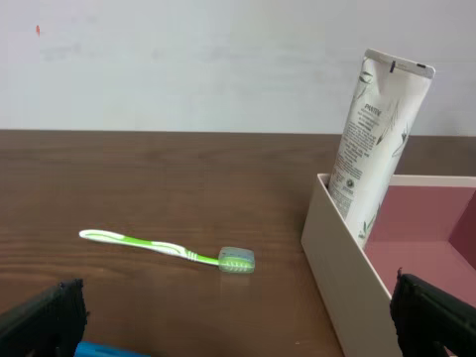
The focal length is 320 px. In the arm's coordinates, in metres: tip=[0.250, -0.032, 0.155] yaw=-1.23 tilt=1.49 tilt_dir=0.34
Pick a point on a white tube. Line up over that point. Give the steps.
White tube: pixel (394, 78)
Going straight down, the gripper lands: below the picture
Gap right in the picture ≈ 0.118 m
Gap up in the picture ≈ 0.179 m
Picture right, in the arm's axes = (cos(yaw), sin(yaw)) = (cos(-1.23), sin(-1.23)) = (0.334, -0.942)
Picture up, in the arm's axes = (-sin(yaw), cos(yaw)) = (0.942, 0.334)
Move = gap right * picture right + gap up * picture up = 0.118 * (0.334, -0.942) + 0.179 * (0.942, 0.334) = (0.208, -0.051) m
Goal = tip + move = (0.250, -0.032) + (0.208, -0.051) = (0.458, -0.083) m
Distance to move = sqrt(0.208^2 + (-0.051)^2) = 0.214 m
Lined up before the move (within 0.02 m)? 0.214 >= 0.02, so no
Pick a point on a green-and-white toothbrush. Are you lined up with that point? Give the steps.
Green-and-white toothbrush: pixel (235, 262)
Going straight down, the gripper lands: below the picture
Gap right in the picture ≈ 0.019 m
Gap up in the picture ≈ 0.168 m
Picture right, in the arm's axes = (cos(yaw), sin(yaw)) = (cos(-1.23), sin(-1.23)) = (0.334, -0.942)
Picture up, in the arm's axes = (-sin(yaw), cos(yaw)) = (0.942, 0.334)
Move = gap right * picture right + gap up * picture up = 0.019 * (0.334, -0.942) + 0.168 * (0.942, 0.334) = (0.165, 0.038) m
Goal = tip + move = (0.250, -0.032) + (0.165, 0.038) = (0.415, 0.006) m
Distance to move = sqrt(0.165^2 + 0.038^2) = 0.169 m
Lined up (within 0.02 m)? 0.169 >= 0.02, so no
